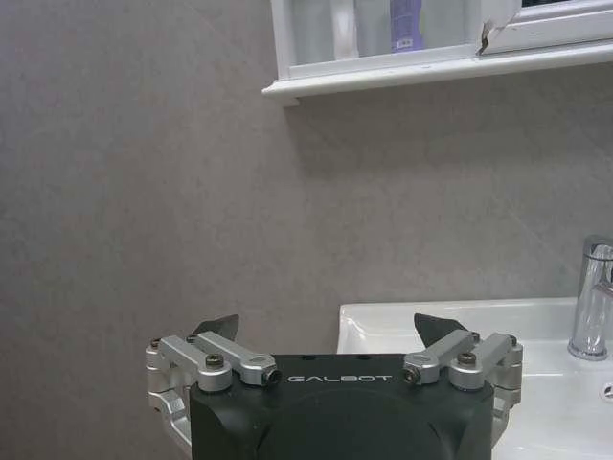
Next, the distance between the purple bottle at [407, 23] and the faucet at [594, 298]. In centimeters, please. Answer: Roughly 49 centimeters.
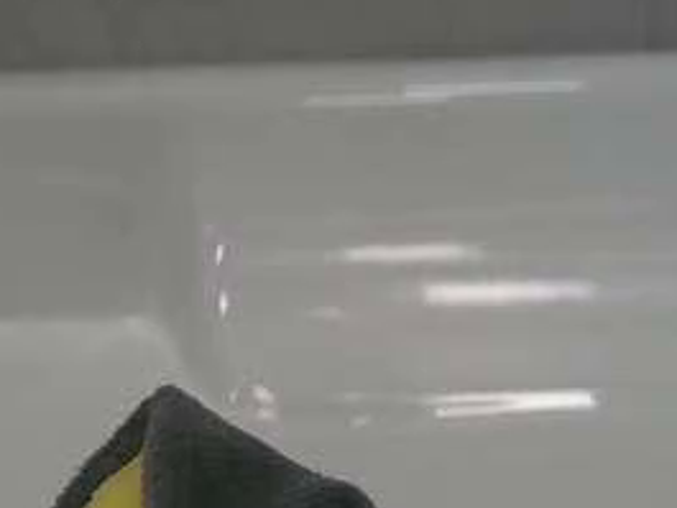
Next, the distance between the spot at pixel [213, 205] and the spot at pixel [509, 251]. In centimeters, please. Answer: Roughly 9 centimeters.
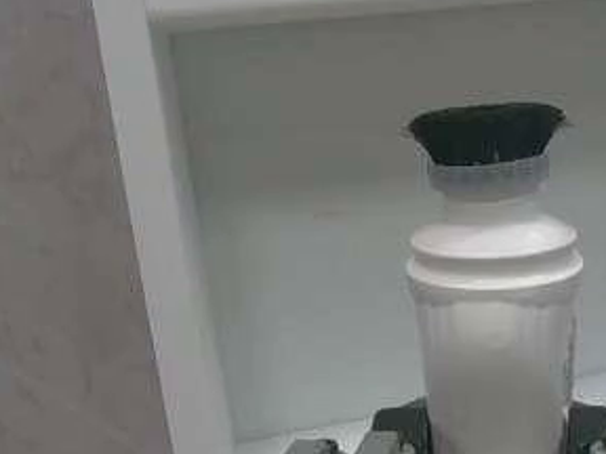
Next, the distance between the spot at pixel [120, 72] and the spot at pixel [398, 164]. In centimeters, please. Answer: Roughly 16 centimeters.
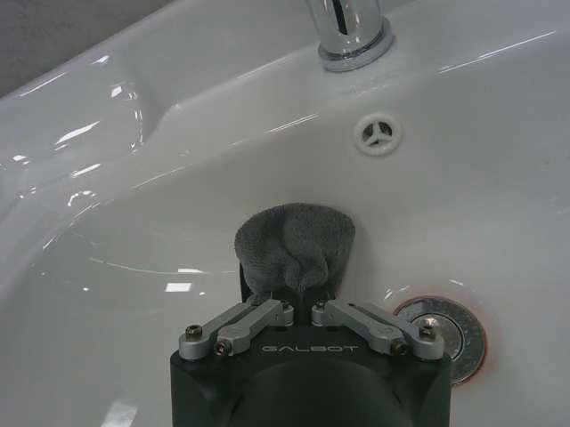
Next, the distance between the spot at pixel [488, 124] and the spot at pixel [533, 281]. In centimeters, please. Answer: Roughly 10 centimeters.
